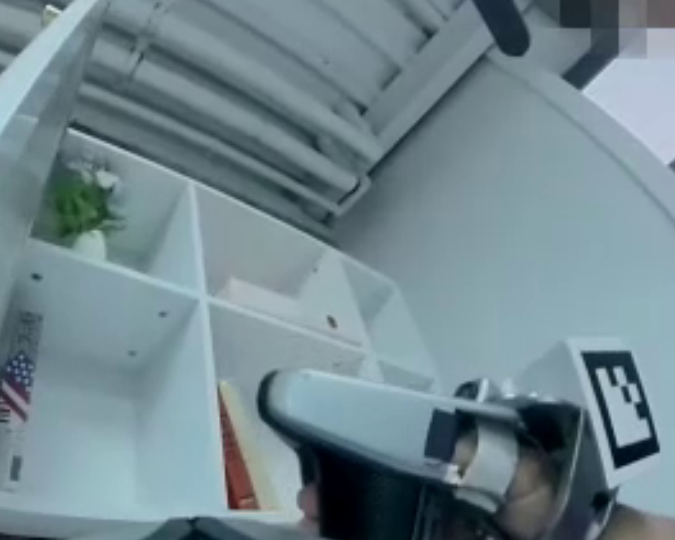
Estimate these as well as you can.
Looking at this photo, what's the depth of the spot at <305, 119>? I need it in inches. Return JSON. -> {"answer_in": 55}
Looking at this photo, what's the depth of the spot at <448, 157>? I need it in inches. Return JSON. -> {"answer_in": 67}
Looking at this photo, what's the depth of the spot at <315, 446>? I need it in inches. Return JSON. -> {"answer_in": 6}
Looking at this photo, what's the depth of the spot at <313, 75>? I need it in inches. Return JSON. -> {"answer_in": 68}
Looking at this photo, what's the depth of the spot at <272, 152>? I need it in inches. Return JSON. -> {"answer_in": 59}
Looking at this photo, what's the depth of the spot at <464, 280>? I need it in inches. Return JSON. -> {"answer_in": 57}
